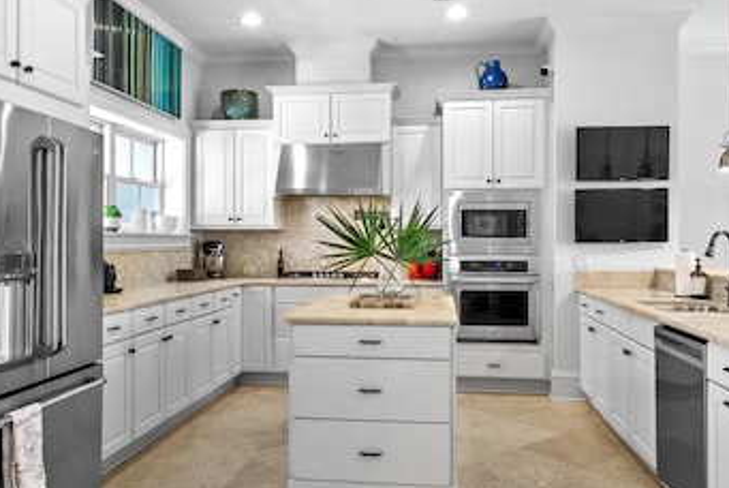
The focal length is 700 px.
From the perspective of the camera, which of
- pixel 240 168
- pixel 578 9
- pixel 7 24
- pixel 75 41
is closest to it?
pixel 7 24

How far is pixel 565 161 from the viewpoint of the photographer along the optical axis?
5.38 meters

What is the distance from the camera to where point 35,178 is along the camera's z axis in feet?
8.58

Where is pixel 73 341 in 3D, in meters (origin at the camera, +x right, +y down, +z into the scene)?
(-1.20, 0.40, 2.88)

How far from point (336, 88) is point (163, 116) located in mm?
1410

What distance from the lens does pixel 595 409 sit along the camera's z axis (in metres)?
4.94

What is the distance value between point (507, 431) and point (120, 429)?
234 cm

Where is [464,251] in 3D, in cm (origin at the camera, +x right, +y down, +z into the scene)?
(80, 6, 558)

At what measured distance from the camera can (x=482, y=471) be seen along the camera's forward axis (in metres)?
3.69

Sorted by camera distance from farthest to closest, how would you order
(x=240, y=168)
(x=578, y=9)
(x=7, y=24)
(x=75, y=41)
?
(x=240, y=168), (x=578, y=9), (x=75, y=41), (x=7, y=24)

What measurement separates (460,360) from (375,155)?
180cm

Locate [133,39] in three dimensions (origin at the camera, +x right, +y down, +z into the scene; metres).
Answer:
(-1.65, -1.46, 4.95)

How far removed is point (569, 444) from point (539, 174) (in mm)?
2168

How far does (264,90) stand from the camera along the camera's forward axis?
641cm

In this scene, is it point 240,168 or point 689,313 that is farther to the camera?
point 240,168

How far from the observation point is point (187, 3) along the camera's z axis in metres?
4.92

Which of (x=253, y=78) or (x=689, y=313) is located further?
(x=253, y=78)

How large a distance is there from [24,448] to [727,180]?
18.9 feet

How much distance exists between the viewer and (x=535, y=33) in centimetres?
567

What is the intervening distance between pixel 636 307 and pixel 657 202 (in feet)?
5.66

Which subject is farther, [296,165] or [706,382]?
[296,165]

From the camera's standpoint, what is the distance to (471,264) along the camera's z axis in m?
5.56

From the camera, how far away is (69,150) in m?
2.83
